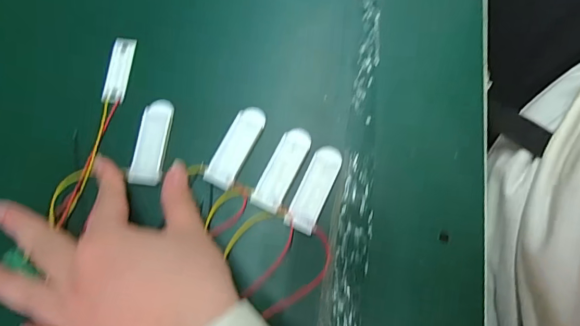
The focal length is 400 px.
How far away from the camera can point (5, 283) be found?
24.0 cm

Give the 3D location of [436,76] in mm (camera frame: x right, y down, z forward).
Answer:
(107, -63, 293)

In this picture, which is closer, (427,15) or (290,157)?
(290,157)

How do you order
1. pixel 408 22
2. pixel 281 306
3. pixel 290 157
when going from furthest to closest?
1. pixel 408 22
2. pixel 290 157
3. pixel 281 306

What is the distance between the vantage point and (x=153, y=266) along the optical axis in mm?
206

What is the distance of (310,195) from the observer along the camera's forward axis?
0.271 m

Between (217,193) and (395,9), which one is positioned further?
(395,9)

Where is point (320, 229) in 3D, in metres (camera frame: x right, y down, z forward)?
(0.021, 0.044, 0.266)

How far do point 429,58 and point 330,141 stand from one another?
9.8 cm

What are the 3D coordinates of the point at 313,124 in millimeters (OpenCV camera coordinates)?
(17, -28, 288)

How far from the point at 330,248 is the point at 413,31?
0.567 ft

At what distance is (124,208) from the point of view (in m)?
0.244

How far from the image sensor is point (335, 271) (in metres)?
0.262

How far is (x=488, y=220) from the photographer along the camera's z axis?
30.6 cm

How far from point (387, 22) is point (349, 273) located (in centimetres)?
18.7

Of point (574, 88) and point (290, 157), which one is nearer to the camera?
point (290, 157)

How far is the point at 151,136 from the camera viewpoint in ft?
0.928

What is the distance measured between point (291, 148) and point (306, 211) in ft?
0.144

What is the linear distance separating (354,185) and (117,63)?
0.653 feet

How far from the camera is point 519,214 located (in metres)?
0.293

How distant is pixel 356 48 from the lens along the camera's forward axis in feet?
0.994

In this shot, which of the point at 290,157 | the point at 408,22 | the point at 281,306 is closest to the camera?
the point at 281,306

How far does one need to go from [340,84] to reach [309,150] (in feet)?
0.190
